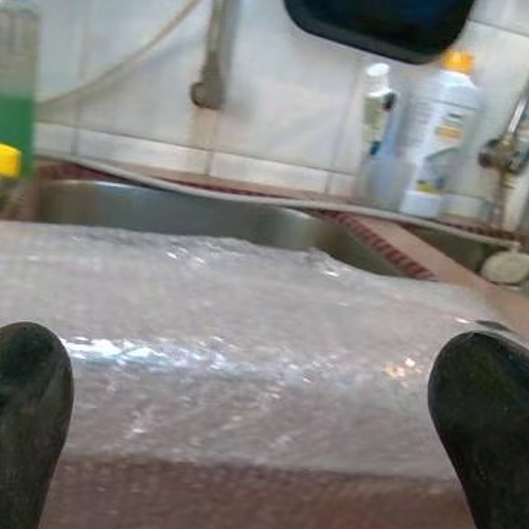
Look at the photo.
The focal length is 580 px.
Question: Check the length of the white bottle seen at 444,107. In millimeters, please.
Answer: 225 mm.

Question: The white bottle seen at 444,107 — how wide is it in reality? In millimeters, please.
Answer: 83 mm.

Question: What's the distance from my viewpoint to the white bottle seen at 444,107? In millimeters, please.
Answer: 795 mm.

